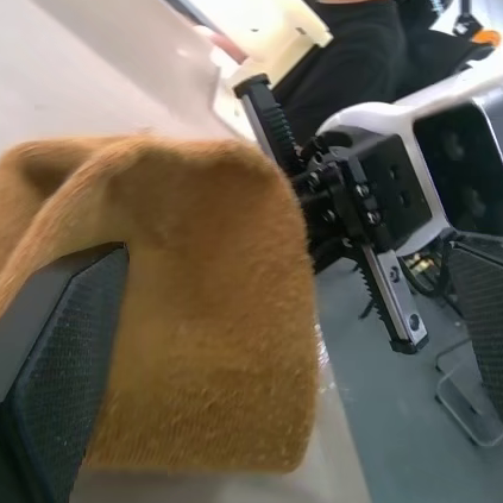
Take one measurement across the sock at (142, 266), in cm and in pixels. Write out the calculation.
Actual size ~ 7.1 cm
Edge pixels: (135, 470), (147, 135)
Apparent size = sqrt((147 - 135)**2 + (470 - 135)**2) = 335 px
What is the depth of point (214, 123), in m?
0.364
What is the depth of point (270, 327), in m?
0.113
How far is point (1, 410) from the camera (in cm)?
5.6
